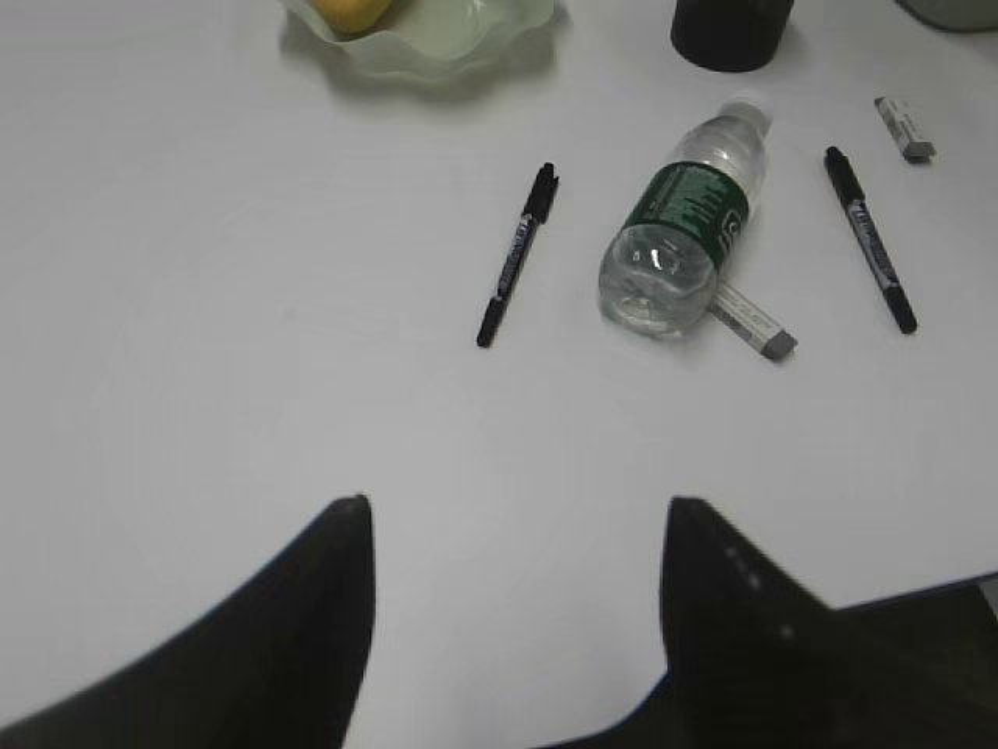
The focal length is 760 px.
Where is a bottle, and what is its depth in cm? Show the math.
Position in the image: (663, 261)
Opposite edges: (647, 190), (738, 236)
Size in pixels = √((738 − 647)² + (236 − 190)²) = 102 px
Physical size ≈ 5.4 cm
Distance from the camera = focal length × physical size / size in pixels = 760 × 5.4 / 102 = 40.2 cm
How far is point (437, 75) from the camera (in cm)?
52.5
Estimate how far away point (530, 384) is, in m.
0.403
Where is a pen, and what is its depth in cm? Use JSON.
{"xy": [839, 172], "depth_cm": 48.5}
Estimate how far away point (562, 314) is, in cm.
42.9
